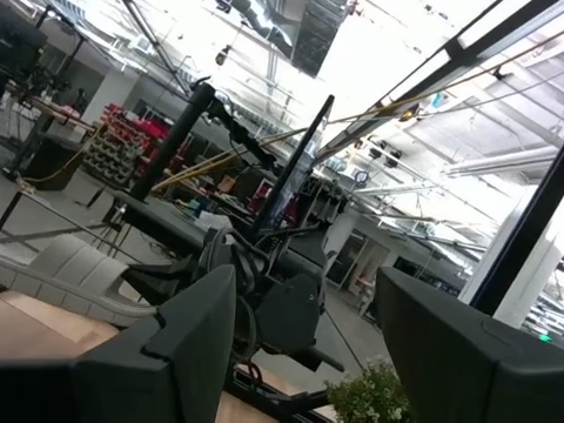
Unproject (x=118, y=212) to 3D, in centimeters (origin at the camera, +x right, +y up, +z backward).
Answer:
(-46.7, -0.2, -106.8)

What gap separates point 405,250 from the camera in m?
5.27

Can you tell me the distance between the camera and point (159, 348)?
0.06 m

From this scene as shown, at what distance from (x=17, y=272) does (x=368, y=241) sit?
5071 mm

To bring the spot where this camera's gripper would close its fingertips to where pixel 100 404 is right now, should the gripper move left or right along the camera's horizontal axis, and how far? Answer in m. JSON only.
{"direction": "left", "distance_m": 0.026}

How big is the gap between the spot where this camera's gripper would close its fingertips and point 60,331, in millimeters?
584

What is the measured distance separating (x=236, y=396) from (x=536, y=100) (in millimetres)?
3607

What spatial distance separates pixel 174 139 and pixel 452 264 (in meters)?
5.00

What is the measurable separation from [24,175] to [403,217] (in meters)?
4.67

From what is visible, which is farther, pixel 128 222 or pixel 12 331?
pixel 128 222

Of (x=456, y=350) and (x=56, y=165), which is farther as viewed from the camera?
(x=56, y=165)

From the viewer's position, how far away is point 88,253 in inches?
15.37

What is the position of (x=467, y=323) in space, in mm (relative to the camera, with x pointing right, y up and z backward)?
(34, -21, -70)

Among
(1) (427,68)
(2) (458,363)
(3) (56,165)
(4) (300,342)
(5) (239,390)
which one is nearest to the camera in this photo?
(2) (458,363)

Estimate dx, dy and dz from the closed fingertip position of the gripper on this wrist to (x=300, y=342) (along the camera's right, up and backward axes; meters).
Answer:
(0.011, -0.112, -0.273)

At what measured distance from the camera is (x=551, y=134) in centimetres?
338.5

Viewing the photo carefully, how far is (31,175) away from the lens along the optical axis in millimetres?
4023

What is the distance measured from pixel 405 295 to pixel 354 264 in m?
5.19

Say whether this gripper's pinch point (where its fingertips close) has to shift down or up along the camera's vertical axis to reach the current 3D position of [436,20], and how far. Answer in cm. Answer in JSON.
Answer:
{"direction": "up", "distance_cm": 157.0}

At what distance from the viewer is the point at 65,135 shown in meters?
4.46

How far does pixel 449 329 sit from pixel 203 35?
18.766 feet

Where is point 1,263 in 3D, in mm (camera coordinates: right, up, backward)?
(-272, -51, -359)

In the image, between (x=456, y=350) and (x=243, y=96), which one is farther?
(x=243, y=96)

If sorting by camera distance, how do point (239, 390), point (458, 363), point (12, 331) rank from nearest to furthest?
point (458, 363)
point (12, 331)
point (239, 390)

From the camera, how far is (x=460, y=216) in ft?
16.94

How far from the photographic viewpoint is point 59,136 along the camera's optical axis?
4.24 metres

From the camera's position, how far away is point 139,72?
5.18 metres
